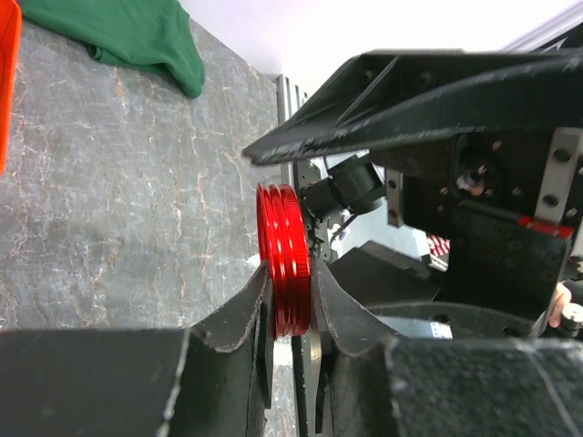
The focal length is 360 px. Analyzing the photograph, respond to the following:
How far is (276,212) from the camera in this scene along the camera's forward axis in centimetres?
12.6

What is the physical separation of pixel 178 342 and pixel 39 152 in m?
0.37

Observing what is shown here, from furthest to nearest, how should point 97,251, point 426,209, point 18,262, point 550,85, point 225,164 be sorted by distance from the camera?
point 225,164, point 97,251, point 18,262, point 426,209, point 550,85

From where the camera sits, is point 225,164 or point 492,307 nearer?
point 492,307

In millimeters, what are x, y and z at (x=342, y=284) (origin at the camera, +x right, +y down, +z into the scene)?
(24, 35, 191)

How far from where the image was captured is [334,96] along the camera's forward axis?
16.2cm

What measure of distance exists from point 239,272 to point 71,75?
0.942 feet

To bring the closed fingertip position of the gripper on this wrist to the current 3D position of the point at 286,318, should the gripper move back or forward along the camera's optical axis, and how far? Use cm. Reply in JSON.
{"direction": "back", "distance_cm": 2.3}

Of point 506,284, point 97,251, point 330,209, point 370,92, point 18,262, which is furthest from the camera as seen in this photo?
point 330,209

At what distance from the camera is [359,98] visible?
14.7 centimetres

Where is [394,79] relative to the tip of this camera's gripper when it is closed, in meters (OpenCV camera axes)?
(0.045, -0.080, 0.006)

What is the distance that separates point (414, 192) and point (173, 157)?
327 millimetres

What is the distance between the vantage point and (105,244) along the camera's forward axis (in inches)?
13.21

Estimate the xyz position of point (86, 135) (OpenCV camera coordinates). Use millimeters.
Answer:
(-216, -87, 364)

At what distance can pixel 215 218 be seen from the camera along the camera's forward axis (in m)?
0.46

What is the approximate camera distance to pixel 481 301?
0.554ft

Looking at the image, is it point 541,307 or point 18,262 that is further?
point 18,262

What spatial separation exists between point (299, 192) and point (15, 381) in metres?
0.58

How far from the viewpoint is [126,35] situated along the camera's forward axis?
42.8 cm

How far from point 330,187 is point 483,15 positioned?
0.47 metres

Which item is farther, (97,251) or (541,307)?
(97,251)

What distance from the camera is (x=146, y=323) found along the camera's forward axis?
0.34 m

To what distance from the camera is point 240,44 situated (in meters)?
0.66

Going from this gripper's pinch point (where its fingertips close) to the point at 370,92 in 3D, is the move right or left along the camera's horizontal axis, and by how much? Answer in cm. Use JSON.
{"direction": "right", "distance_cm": 3.2}

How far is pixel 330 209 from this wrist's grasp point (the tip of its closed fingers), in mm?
441

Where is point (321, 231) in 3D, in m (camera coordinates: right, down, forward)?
(0.041, 0.020, 0.599)

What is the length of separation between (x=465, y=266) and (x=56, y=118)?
38.1 centimetres
